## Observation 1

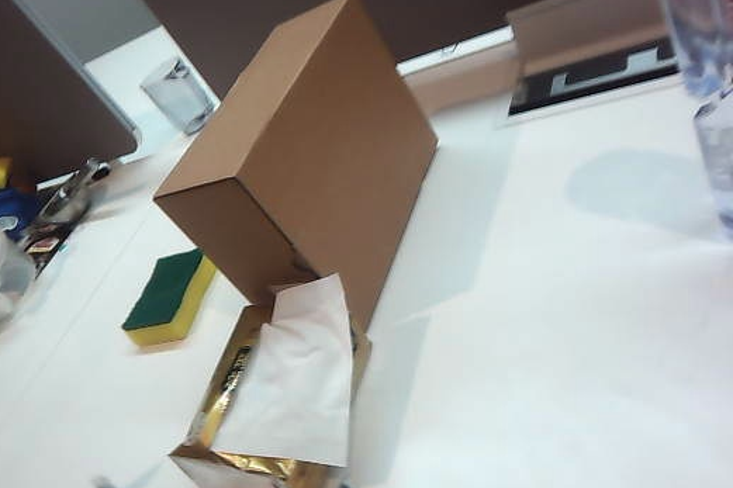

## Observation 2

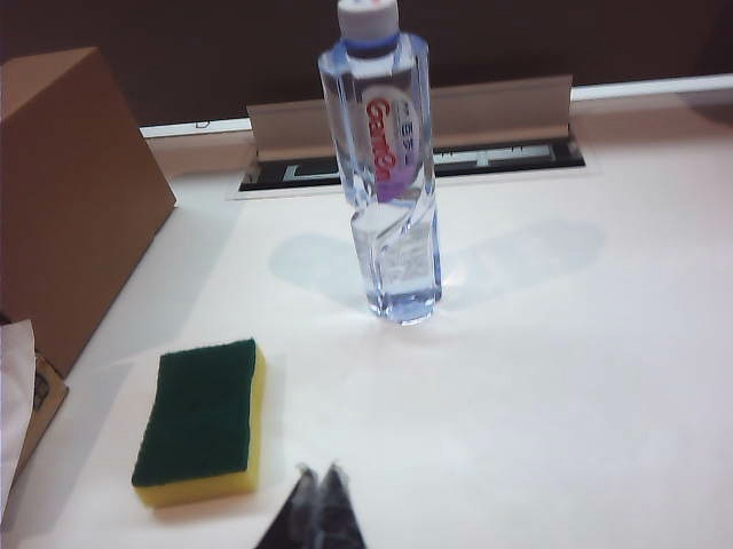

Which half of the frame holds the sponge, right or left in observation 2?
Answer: left
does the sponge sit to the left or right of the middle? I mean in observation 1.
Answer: left
